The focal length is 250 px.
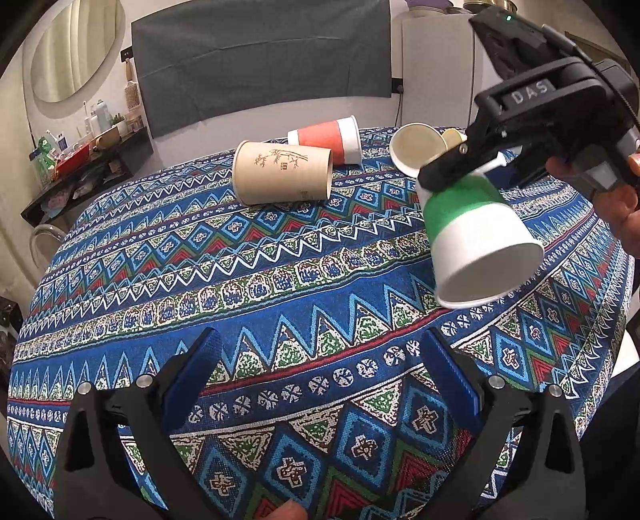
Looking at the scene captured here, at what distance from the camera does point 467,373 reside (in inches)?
2.75

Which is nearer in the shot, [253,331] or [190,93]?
[253,331]

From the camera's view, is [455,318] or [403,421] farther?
[455,318]

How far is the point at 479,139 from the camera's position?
9.4 cm

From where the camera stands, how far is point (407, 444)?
0.300 feet

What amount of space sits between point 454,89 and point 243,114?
0.894 metres

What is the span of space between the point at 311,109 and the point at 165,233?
98.5cm

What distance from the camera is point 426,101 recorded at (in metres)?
0.893

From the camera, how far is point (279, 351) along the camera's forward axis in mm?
135

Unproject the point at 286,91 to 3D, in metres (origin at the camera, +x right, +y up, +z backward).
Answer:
(-0.143, 0.727, -0.866)

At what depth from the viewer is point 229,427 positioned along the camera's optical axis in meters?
0.101

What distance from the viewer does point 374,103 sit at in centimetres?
102.0

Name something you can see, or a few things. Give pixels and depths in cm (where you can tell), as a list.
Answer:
- red-and-white cup (325, 141): 28.1 cm
- cluttered shelf (85, 167)
- tan cup (282, 172): 20.6 cm

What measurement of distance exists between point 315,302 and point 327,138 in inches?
8.48

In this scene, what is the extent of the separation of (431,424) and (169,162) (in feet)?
3.962

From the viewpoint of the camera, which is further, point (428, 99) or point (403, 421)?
point (428, 99)

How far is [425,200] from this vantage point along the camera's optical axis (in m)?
0.145

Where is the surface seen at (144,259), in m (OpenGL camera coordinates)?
(-0.175, 0.002, -0.201)
